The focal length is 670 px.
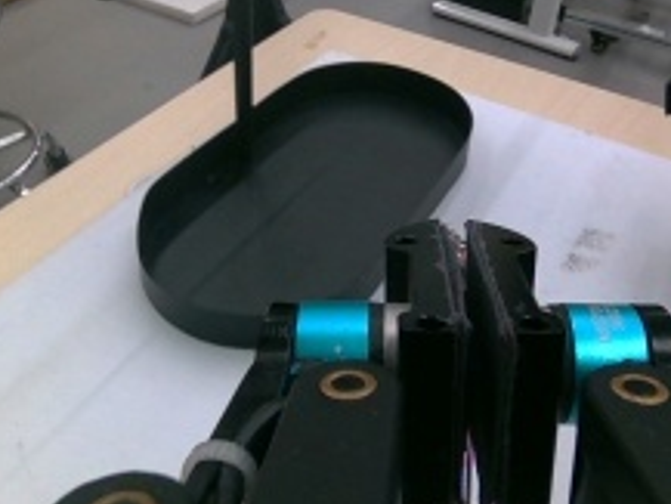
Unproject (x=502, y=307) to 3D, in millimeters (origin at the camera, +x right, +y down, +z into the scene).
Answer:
(21, 7, 82)

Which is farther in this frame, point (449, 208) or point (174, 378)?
point (449, 208)

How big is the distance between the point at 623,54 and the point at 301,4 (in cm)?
102.0

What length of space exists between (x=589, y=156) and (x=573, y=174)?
0.03m

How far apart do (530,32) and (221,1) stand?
95.4 centimetres

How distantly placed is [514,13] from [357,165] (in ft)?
5.76

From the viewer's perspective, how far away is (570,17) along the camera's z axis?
198.9cm

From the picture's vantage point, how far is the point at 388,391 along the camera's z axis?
0.228 ft

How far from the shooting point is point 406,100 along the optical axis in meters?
0.56

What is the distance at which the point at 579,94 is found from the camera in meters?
0.62

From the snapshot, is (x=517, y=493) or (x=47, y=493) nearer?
(x=517, y=493)

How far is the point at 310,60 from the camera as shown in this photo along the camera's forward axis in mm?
658

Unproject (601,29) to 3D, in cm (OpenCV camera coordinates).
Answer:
(80.3, -67.3, 195.6)

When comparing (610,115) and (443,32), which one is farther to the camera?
(443,32)

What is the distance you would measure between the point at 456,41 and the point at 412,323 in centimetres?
207.0

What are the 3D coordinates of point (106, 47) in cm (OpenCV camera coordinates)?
(-63.0, -56.7, 191.0)

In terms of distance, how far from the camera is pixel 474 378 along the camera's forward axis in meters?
0.09

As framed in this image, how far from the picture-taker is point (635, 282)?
41.8cm

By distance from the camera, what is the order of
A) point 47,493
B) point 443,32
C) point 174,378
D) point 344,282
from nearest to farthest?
point 47,493
point 174,378
point 344,282
point 443,32

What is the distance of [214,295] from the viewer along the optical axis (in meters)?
0.40

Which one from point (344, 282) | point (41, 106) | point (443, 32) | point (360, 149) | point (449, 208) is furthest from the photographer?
point (443, 32)

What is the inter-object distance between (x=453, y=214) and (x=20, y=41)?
1830mm

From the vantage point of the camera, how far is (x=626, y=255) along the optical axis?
0.44 m
